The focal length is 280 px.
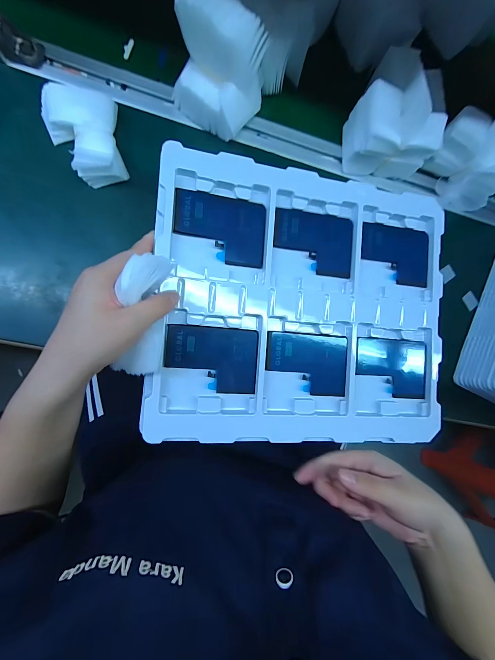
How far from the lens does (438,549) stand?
0.868 feet

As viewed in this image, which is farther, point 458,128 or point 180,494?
point 458,128

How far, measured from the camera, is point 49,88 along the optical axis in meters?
0.294

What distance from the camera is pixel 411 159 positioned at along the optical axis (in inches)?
13.85

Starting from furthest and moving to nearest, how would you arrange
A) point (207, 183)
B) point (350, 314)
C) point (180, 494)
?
1. point (350, 314)
2. point (207, 183)
3. point (180, 494)

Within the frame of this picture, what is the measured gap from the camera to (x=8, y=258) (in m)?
0.297

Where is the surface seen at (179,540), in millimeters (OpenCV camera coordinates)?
(-47, 144, 189)

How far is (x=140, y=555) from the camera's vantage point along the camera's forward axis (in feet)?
0.561

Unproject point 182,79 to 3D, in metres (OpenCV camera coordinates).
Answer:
(-0.071, -0.272, 0.302)

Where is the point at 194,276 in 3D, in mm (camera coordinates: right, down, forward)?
(-52, -52, 269)

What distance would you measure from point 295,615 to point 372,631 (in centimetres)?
5.4

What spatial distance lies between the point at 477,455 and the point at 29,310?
55.27 inches

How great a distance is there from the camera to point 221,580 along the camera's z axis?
173mm

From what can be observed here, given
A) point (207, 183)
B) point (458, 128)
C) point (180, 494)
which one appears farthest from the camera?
point (458, 128)

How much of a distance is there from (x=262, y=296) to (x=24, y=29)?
794 millimetres

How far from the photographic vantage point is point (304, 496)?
26.4cm

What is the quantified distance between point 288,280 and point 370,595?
26.3 cm

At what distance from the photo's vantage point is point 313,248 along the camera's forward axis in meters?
0.301

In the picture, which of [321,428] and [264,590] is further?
[321,428]

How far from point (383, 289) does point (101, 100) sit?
1.232ft

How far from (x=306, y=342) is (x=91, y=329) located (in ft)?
0.664

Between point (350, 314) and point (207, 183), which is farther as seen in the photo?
point (350, 314)

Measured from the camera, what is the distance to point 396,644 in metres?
0.172
